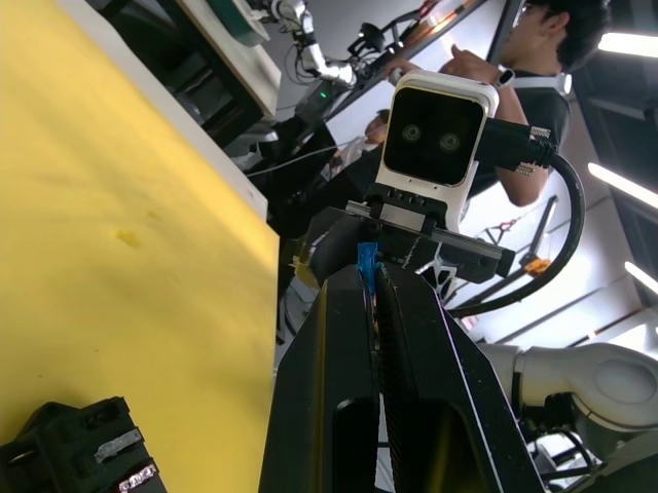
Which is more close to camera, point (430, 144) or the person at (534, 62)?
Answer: point (430, 144)
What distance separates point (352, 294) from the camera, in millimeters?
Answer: 76 millimeters
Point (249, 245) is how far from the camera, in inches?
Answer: 20.6 inches
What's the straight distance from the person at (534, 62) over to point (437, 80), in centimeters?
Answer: 93.8 centimeters
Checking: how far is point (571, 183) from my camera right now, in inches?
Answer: 7.5 inches
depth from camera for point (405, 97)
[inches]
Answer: 7.3 inches
